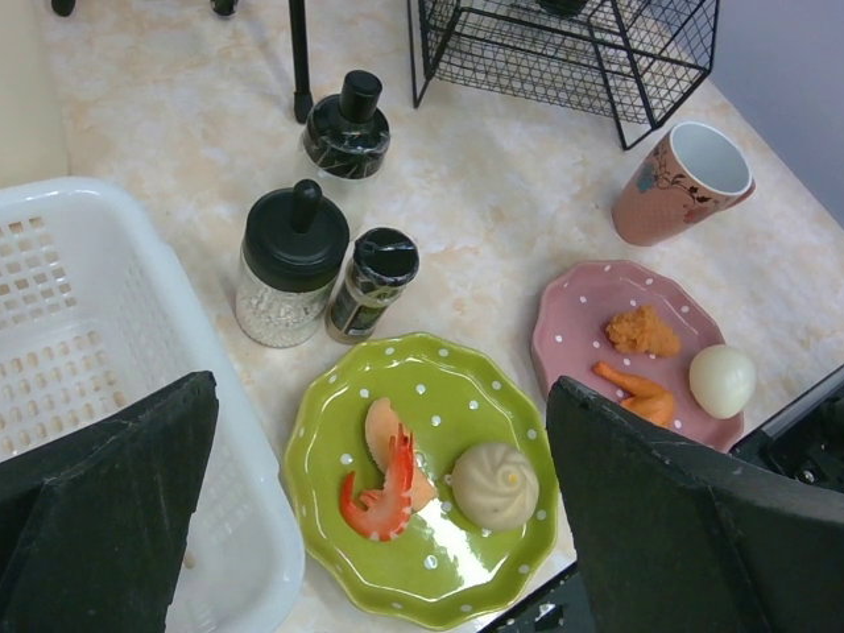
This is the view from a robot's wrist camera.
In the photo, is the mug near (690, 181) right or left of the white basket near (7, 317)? right
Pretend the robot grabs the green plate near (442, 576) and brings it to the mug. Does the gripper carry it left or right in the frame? right
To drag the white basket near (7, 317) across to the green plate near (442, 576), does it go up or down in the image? down
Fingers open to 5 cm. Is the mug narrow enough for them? Nope
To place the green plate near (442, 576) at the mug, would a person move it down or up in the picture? up
